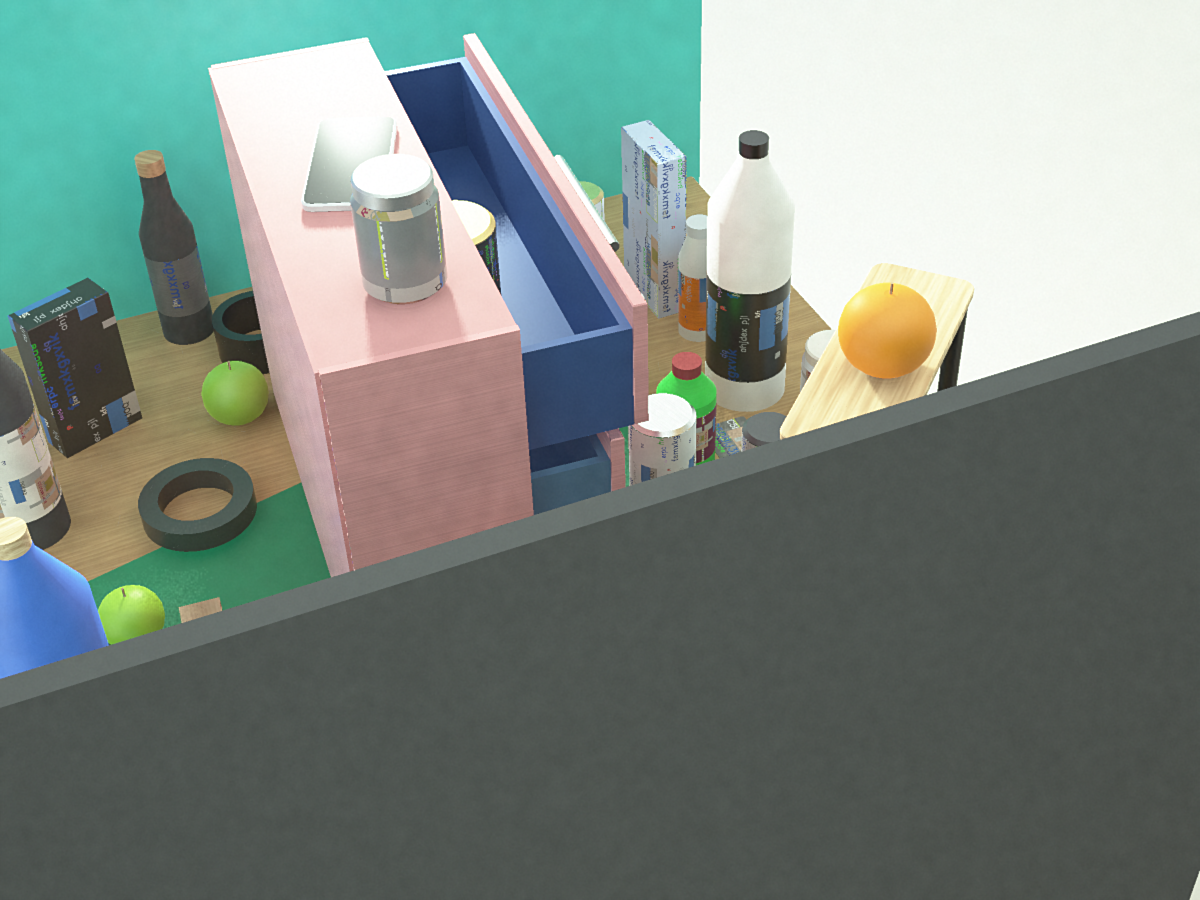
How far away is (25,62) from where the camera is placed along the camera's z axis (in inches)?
67.34

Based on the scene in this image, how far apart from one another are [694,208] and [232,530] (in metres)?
0.771

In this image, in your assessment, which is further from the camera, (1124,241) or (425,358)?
(1124,241)

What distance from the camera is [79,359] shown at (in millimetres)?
1697

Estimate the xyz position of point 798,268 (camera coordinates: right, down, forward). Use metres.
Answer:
(0.401, -0.367, 3.307)

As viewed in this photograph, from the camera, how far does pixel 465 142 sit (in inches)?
66.41

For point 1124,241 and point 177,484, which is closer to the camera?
point 177,484

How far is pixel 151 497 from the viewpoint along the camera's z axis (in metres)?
1.657

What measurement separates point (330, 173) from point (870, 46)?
288.5 cm

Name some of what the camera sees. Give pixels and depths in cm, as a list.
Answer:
- jar (398, 229): 120.8 cm
- box (653, 213): 182.6 cm

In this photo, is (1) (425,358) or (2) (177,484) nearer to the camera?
(1) (425,358)

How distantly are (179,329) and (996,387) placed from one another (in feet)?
3.778

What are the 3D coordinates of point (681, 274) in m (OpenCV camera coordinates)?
(0.091, -0.196, 1.826)

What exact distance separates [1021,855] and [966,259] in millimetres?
2131

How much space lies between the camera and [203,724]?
2.894 feet

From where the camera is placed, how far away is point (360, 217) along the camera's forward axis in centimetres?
121.2

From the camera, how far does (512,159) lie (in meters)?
1.507

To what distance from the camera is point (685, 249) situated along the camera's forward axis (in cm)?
180.8
